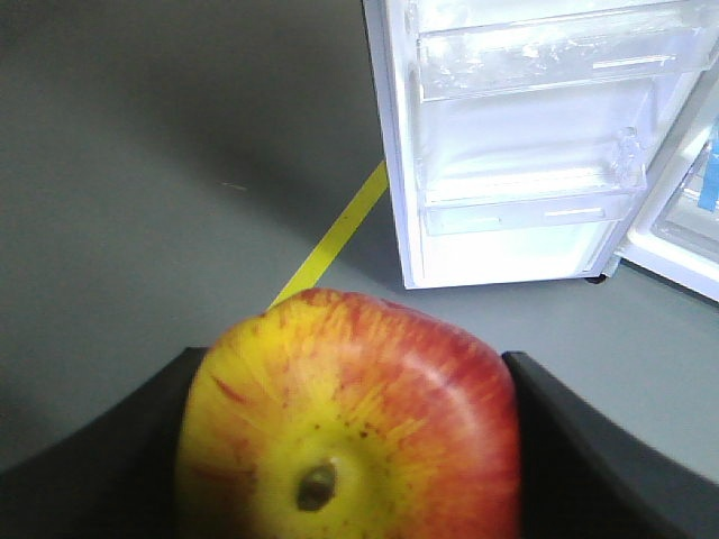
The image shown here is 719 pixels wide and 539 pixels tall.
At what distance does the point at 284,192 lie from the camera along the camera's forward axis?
137.1cm

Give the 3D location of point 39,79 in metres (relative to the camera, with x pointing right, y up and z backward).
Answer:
(-0.973, 0.514, -1.691)

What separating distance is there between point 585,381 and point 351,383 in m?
1.08

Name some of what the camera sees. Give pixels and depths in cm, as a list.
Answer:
- apple (349,405): 9.6 cm

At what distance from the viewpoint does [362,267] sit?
4.078 feet

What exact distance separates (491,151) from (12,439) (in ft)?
3.69

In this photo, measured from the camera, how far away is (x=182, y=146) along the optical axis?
4.885 feet

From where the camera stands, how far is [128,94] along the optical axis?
1.61 metres

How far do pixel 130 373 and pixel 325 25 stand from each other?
3.611ft

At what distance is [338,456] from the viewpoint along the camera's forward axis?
0.10 m

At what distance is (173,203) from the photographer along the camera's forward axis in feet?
4.60

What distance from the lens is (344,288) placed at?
122.7 cm

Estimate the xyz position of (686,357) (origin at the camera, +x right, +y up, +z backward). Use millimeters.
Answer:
(617, -207, -1061)

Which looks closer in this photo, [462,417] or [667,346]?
[462,417]

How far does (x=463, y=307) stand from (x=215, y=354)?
109.5cm

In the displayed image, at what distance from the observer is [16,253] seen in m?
1.39

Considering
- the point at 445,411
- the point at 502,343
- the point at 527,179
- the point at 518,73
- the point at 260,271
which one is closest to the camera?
the point at 445,411

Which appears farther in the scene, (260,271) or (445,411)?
(260,271)
